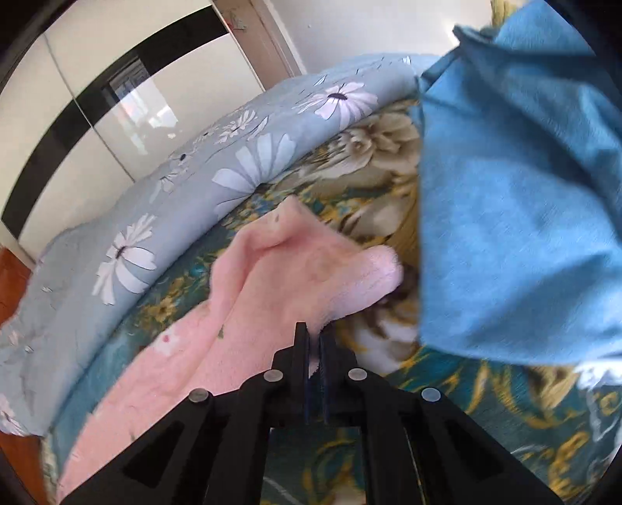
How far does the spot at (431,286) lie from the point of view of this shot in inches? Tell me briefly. Looks like 4.6 in.
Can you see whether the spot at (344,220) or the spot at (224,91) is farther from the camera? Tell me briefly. The spot at (224,91) is more distant.
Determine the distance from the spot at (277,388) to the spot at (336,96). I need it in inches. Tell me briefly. approx 16.7 in
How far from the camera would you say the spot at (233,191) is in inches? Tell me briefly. Looks like 12.5 in.
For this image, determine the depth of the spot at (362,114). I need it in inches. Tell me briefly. The camera is 13.7 in from the spot at (362,114).
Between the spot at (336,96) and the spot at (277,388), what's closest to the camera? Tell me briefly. Pretty sure it's the spot at (277,388).
